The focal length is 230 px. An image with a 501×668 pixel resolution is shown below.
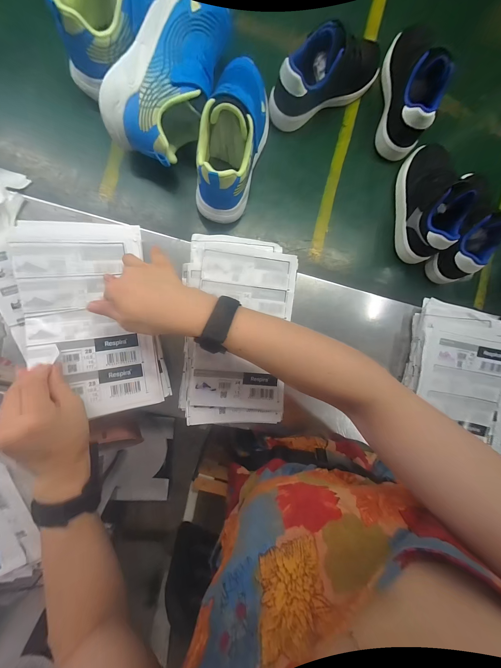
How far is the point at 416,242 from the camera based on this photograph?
38.4 cm

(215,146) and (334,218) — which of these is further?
(334,218)

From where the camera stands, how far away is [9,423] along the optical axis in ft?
0.707

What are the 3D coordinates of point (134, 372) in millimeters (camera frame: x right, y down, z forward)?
(-163, 55, 323)

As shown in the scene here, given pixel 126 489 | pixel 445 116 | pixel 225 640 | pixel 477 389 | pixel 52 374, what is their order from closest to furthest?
pixel 225 640
pixel 52 374
pixel 477 389
pixel 445 116
pixel 126 489

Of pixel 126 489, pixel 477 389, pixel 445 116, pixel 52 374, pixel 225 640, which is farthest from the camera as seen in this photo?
pixel 126 489

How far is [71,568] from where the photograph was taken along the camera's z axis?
255mm

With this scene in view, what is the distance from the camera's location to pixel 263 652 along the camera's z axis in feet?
0.466

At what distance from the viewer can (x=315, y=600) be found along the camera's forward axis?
0.164 meters

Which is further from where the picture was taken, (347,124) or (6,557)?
(347,124)

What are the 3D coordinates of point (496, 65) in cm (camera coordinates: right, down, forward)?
(41.8, -45.5, 39.3)

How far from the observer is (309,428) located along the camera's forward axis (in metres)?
0.410

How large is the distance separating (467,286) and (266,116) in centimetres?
50.6

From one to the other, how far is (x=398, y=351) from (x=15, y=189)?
2.141ft

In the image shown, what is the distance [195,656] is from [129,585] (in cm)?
107.4

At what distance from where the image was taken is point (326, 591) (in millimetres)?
168

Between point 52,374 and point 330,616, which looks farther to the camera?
point 52,374

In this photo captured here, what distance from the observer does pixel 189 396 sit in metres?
0.338

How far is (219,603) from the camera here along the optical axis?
0.561 feet

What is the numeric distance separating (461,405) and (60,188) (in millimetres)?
717

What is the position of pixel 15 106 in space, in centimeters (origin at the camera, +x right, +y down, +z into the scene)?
(-34.4, -33.3, 33.8)

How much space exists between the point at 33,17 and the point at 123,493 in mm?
1230

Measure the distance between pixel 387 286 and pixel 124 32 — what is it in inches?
20.60
